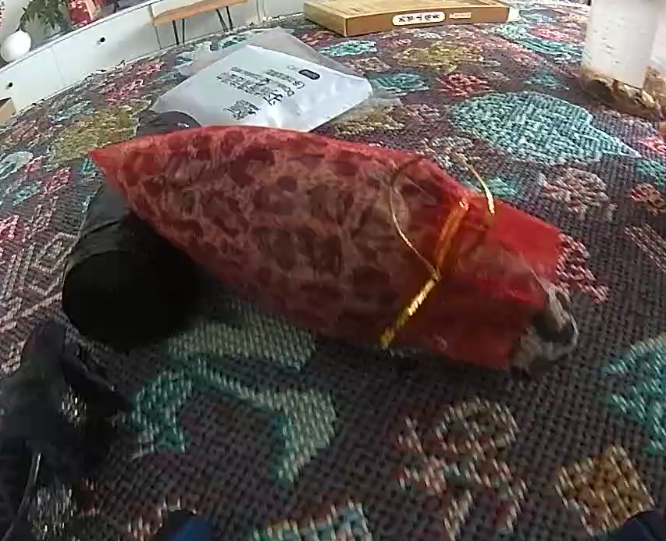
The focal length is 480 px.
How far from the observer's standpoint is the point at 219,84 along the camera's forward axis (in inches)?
10.48

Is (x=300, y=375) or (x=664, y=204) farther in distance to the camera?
(x=664, y=204)

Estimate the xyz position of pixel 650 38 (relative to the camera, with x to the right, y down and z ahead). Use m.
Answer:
(0.186, -0.161, 0.231)

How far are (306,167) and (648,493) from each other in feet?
0.407

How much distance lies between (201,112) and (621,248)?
0.724 ft

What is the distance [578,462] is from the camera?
0.353 ft

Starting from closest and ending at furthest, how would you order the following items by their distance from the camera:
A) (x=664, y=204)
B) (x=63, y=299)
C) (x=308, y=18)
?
1. (x=63, y=299)
2. (x=664, y=204)
3. (x=308, y=18)

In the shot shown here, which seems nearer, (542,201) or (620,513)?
(620,513)

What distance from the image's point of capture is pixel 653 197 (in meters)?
0.193

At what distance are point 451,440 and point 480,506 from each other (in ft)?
0.066

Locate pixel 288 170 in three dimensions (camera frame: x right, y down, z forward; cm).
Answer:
(-1.2, -2.6, 12.2)

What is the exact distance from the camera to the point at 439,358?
139 mm

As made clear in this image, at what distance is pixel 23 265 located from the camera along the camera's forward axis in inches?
8.56

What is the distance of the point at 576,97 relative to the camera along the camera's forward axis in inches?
11.21

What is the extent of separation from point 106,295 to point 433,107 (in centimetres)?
21.3

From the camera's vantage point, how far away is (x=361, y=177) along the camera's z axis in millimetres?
115

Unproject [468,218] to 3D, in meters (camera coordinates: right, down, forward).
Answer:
(0.031, -0.013, 0.109)

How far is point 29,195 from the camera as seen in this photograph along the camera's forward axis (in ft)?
0.924

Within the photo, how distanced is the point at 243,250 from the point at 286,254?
0.014 meters

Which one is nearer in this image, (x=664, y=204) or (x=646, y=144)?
(x=664, y=204)

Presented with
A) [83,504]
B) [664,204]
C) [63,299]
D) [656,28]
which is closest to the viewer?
[83,504]

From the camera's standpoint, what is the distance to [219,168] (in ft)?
0.422

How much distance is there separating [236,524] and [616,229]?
18.1cm
